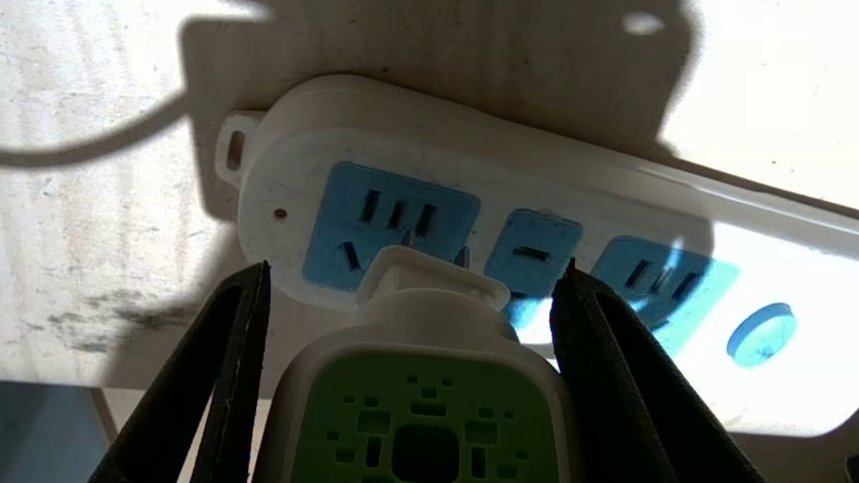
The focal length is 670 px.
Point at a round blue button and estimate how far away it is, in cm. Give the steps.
Pixel: (765, 330)
Edge pixels: (735, 361), (789, 308)
Span in the image = √((789 − 735)² + (361 − 308)²) = 76 px
True span ≈ 1.9 cm
Distance = focal length × true span / span in the image = 670 × 1.9 / 76 = 16.8 cm
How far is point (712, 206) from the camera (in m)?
0.161
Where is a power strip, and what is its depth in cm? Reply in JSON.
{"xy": [778, 291], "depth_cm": 16.5}
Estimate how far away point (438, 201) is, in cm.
15.0
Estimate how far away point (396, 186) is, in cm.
14.9
